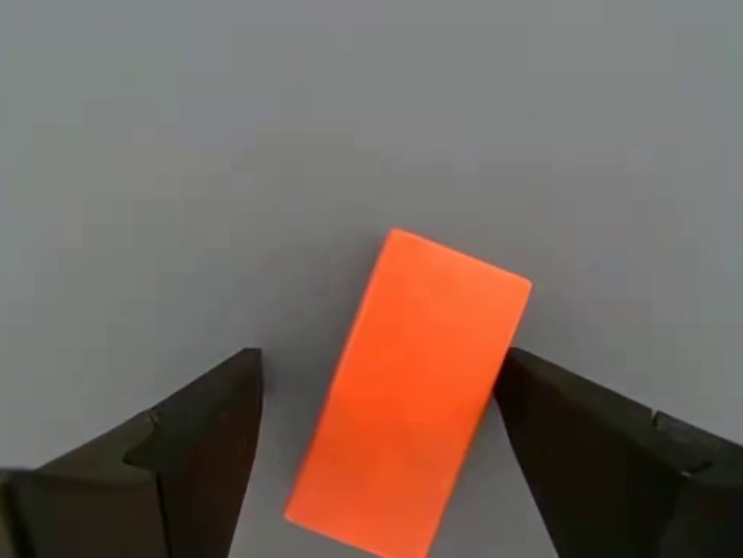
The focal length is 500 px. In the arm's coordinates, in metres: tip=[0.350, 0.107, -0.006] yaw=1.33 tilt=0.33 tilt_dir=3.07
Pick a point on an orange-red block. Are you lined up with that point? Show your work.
Orange-red block: at (410, 392)
Where the gripper would land: (380, 366)
Error right in the picture: about 0.005 m
Error up in the picture: about -0.001 m
Picture right, in the arm's axes = (cos(yaw), sin(yaw)) = (cos(1.33), sin(1.33)) = (0.238, 0.971)
Picture up, in the arm's axes = (-sin(yaw), cos(yaw)) = (-0.971, 0.238)
Move = error right * picture right + error up * picture up = 0.005 * (0.238, 0.971) + (-0.001) * (-0.971, 0.238) = (0.002, 0.005) m
New position = tip + move = (0.350, 0.107) + (0.002, 0.005) = (0.352, 0.112) m
Length of the move = sqrt(0.002^2 + 0.005^2) = 0.005 m
Lined up (within 0.02 m)? 0.005 < 0.02, so yes
